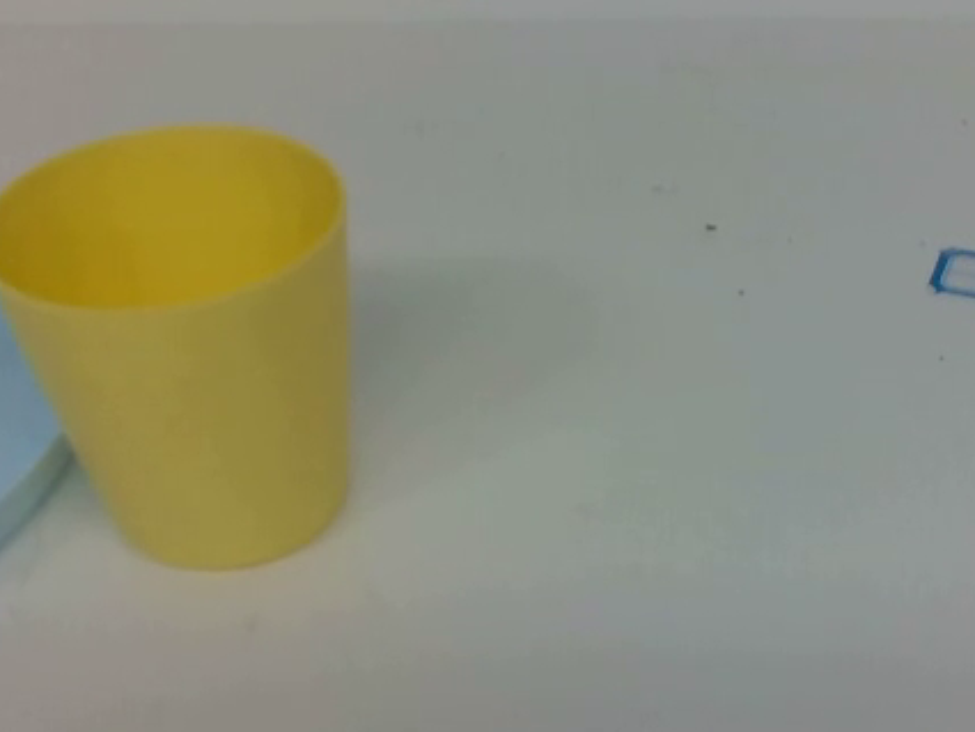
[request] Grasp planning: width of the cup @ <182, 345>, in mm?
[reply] ~65 mm.
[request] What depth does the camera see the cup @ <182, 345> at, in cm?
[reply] ~27.0 cm.
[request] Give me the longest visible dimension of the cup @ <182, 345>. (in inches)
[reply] ~4.0 in.
